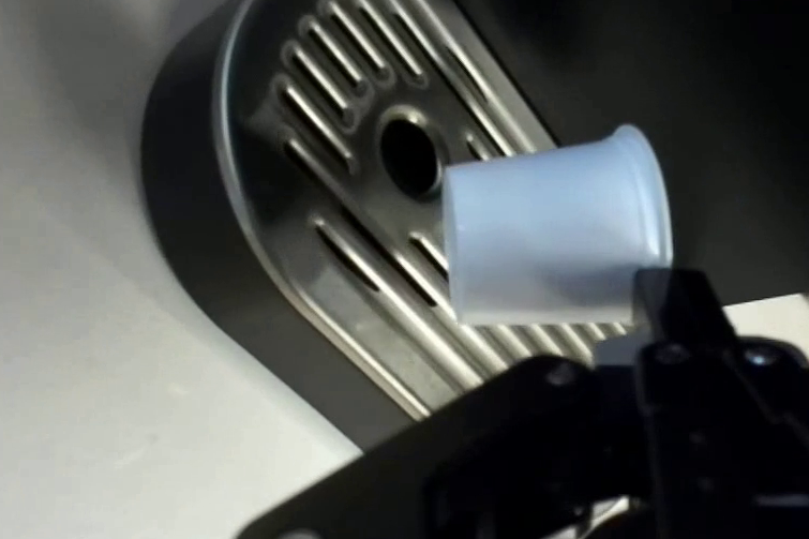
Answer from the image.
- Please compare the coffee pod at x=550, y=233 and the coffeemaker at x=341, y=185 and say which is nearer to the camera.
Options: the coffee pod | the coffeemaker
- the coffee pod
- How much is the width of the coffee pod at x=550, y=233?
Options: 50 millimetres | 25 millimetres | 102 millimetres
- 50 millimetres
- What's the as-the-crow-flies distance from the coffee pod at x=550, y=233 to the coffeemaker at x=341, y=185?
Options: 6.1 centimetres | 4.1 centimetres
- 6.1 centimetres
